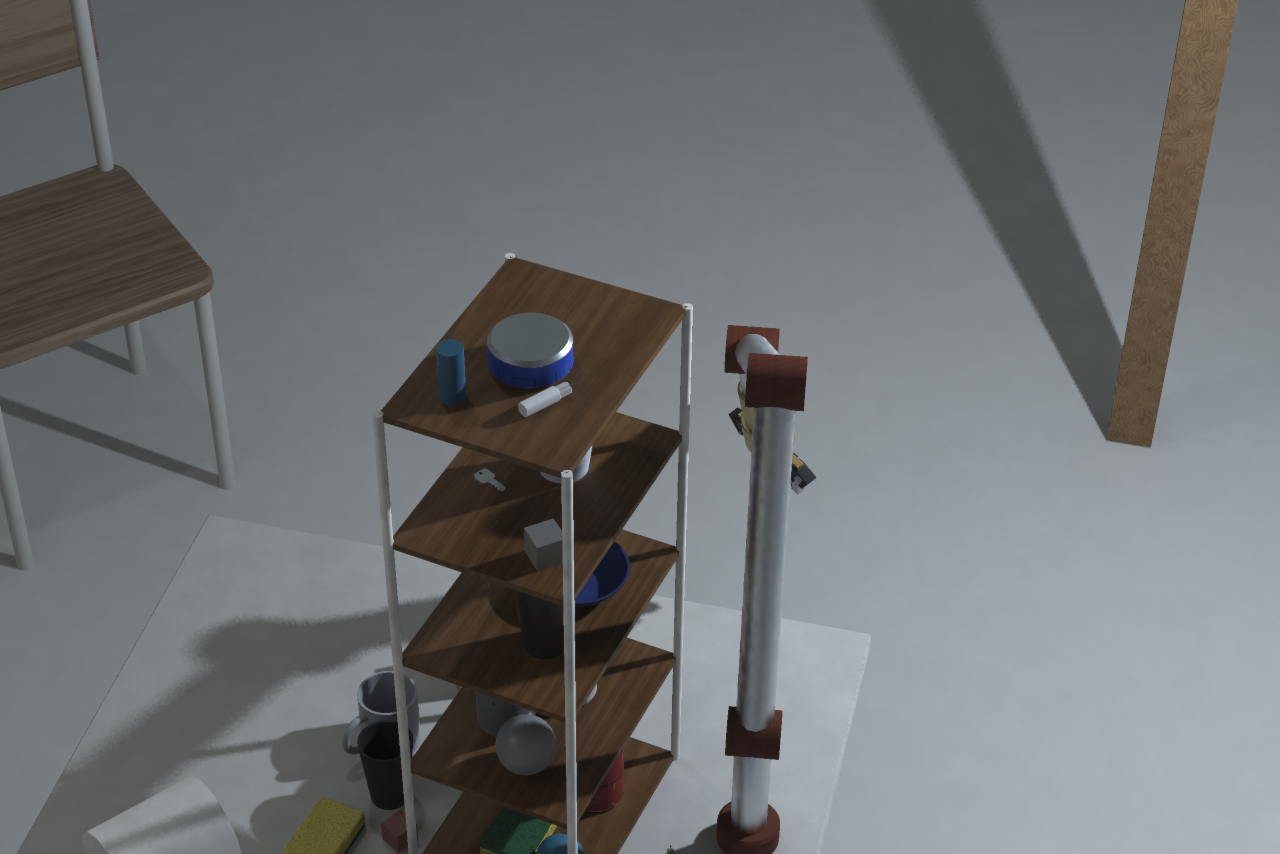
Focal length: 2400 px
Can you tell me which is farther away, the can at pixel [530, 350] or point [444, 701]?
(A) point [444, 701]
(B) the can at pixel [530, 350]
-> A
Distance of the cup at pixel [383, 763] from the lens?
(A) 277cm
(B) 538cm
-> A
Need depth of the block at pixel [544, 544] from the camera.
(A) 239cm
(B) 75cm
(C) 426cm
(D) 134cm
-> A
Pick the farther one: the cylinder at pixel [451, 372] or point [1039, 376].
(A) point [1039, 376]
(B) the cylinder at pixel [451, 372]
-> A
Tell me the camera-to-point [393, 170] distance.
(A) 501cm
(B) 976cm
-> A
